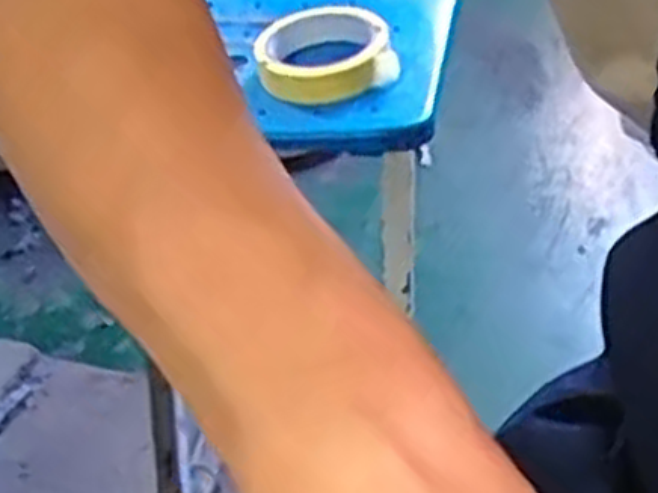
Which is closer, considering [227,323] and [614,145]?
[227,323]

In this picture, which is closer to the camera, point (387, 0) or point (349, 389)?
point (349, 389)

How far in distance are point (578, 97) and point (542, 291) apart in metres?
0.439

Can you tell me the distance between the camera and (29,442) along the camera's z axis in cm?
125.1

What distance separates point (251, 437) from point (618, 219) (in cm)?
145.1

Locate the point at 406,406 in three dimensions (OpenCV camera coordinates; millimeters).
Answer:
(18, 37, 255)

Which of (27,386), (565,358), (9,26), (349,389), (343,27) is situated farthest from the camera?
(565,358)

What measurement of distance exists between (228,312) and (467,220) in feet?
4.578

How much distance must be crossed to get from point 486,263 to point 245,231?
133.8 cm

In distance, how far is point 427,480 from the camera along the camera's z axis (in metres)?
0.249

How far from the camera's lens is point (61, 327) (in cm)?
158.3

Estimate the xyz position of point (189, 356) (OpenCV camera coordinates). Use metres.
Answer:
(-0.035, 0.028, 0.274)

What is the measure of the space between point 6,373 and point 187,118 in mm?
1076

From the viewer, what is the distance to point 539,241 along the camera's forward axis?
1.639 metres

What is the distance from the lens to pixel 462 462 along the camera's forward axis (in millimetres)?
254

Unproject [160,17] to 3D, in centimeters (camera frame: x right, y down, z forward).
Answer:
(-4.9, -6.7, 32.3)

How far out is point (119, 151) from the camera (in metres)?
0.297

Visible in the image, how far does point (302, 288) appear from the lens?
27.3 cm

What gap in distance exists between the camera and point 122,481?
1181 mm

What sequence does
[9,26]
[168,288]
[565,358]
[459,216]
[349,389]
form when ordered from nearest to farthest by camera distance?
[349,389]
[168,288]
[9,26]
[565,358]
[459,216]

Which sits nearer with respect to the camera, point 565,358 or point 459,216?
point 565,358

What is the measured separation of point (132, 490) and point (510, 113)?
40.43 inches

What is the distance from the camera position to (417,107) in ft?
2.555
